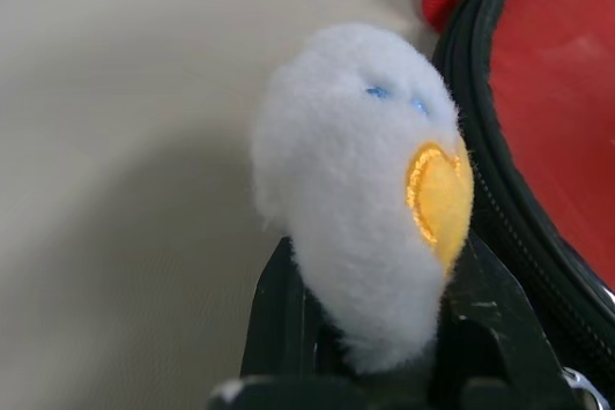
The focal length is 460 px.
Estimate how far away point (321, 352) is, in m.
0.06
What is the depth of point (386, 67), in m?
0.07
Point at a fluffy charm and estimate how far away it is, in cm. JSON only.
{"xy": [362, 172], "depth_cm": 5.6}
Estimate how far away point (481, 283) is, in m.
0.07
